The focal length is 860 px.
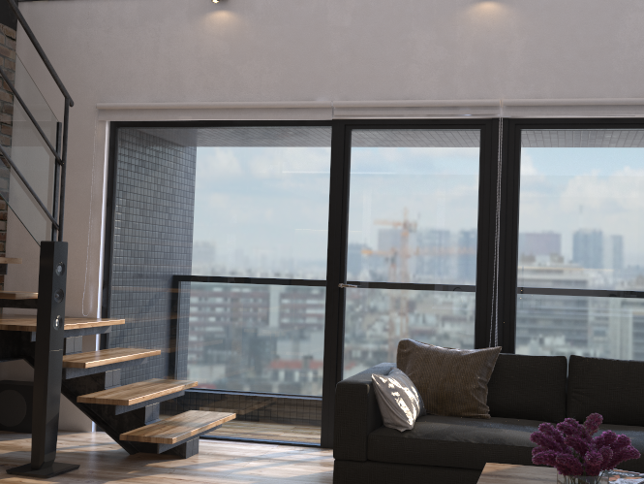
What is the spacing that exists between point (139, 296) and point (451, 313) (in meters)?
2.06

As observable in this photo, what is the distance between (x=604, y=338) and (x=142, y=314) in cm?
294

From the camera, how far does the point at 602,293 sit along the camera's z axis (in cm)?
494

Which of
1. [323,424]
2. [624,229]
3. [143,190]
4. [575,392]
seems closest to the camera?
[575,392]

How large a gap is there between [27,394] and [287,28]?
9.38 ft

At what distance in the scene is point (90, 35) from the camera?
5.86 meters

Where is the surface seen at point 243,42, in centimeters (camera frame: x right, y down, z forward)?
(-50, -128, 556)

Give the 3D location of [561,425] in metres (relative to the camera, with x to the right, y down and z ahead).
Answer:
(0.76, 0.58, 2.68)

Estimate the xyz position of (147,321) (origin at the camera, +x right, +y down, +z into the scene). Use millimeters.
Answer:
(-1136, 520, 5728)

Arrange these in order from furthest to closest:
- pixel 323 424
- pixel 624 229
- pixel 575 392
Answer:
pixel 323 424
pixel 624 229
pixel 575 392

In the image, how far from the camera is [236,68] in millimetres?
5559

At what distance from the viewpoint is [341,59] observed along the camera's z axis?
5367 millimetres

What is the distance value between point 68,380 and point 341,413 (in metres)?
2.05

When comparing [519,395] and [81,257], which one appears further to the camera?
[81,257]

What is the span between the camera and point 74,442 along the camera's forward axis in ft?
17.6

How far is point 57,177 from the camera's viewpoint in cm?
482

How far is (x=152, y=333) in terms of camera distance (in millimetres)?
5716

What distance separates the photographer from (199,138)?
18.6 feet

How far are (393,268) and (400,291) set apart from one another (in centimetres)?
15

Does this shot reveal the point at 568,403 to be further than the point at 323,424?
No

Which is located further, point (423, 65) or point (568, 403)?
point (423, 65)

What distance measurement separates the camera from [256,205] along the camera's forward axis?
5553 mm

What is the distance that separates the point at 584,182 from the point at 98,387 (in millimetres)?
3137
